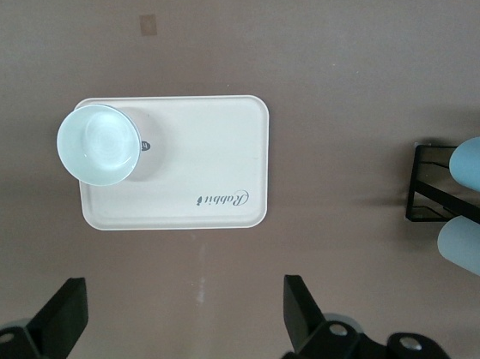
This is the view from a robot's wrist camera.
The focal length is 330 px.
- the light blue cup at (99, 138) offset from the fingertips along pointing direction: 0.359 meters
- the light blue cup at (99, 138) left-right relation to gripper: left
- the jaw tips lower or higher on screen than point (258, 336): higher
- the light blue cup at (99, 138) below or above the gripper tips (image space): above
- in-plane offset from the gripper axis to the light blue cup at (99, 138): left 0.159 meters, up 0.060 meters
